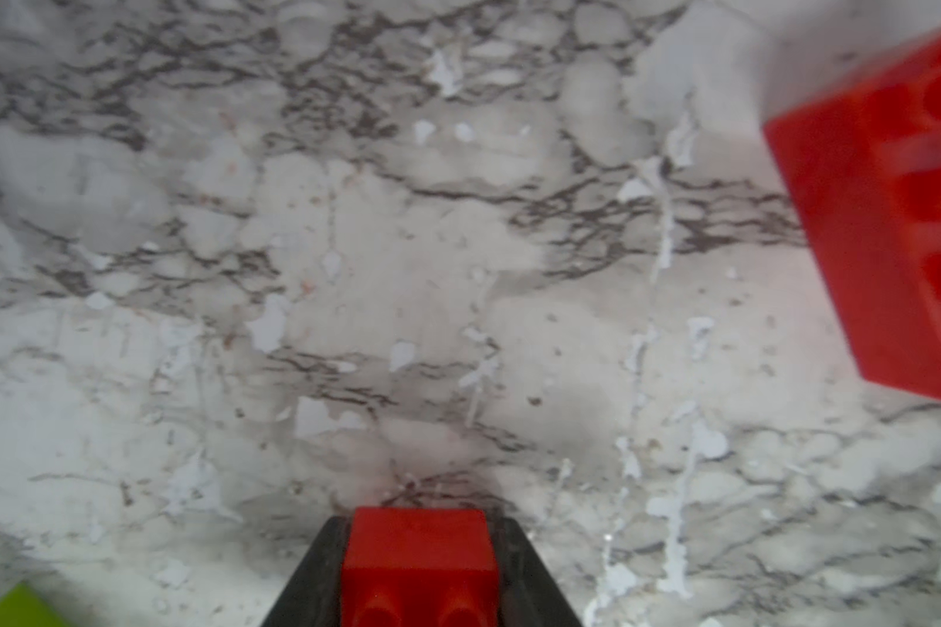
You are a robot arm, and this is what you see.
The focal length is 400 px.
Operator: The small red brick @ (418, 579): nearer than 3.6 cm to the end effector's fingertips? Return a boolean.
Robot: True
